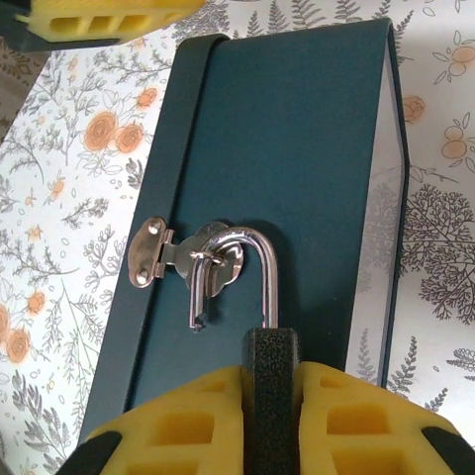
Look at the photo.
<question>In a camera coordinate system whose z axis points into the scene, would the padlock located at 269,351 sit at a higher z than the silver hasp located at 155,252?</question>
<answer>No</answer>
<question>Someone behind the camera has a finger on the silver hasp located at 155,252. Should I tell them to slide it left or right to reach the padlock located at 269,351?</question>
<answer>Right</answer>
<question>Which side edge of the image is the silver hasp located at 155,252 not close to, left or right?</question>
<answer>Right</answer>
<question>Using a heat-style depth colormap where near is light and far is dark, would the silver hasp located at 155,252 or the padlock located at 269,351 be the lighter patch? Answer the silver hasp located at 155,252 or the padlock located at 269,351.</question>
<answer>The padlock</answer>
